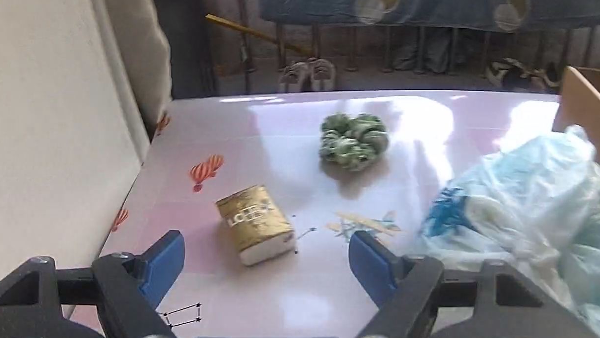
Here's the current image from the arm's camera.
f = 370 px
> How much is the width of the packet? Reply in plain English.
Approximately 55 mm.
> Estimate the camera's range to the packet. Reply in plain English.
I'd estimate 334 mm.
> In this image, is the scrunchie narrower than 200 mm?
Yes
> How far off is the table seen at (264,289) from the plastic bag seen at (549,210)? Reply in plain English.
Straight line: 245 mm.
